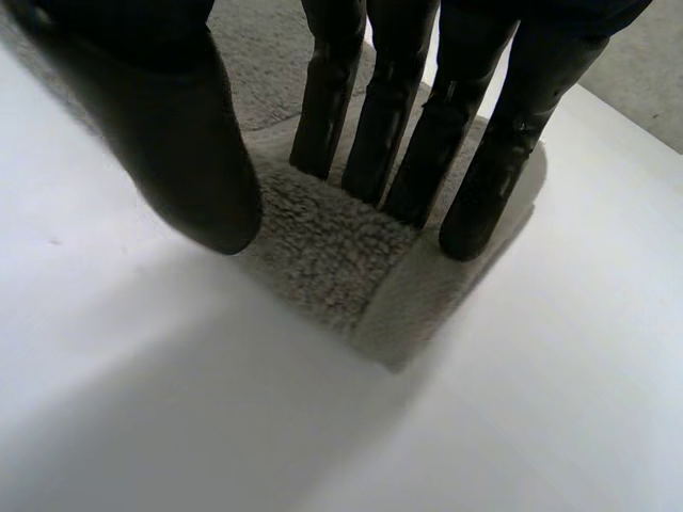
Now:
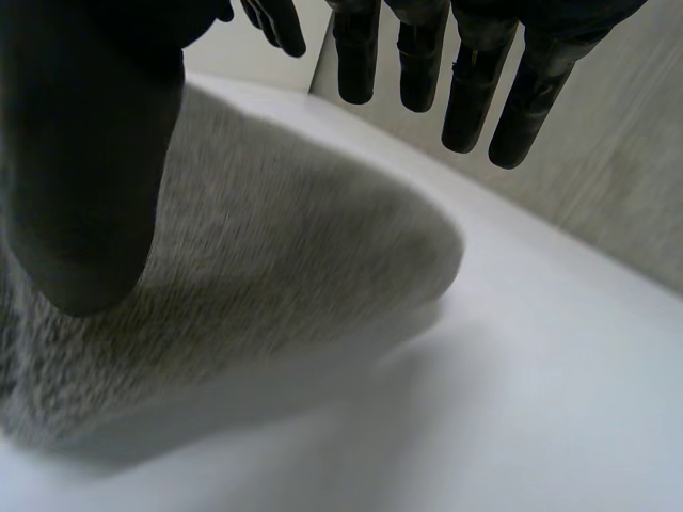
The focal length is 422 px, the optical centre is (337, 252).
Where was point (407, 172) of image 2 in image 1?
out of view
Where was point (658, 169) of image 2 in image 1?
out of view
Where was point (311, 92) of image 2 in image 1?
out of view
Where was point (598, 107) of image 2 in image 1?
out of view
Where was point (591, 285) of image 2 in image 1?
out of view
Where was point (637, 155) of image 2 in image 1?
out of view
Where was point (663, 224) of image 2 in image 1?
out of view
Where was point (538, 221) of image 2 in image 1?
out of view
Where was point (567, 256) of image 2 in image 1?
out of view
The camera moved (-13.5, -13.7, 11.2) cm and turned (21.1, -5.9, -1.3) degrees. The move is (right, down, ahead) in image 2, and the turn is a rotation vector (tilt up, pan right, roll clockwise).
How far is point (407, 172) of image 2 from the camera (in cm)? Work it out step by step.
In image 1: out of view, so can't triangulate
Depth by eye ≈ 57.6 cm
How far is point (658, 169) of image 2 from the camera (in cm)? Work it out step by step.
In image 1: out of view, so can't triangulate
Depth by eye ≈ 50.9 cm
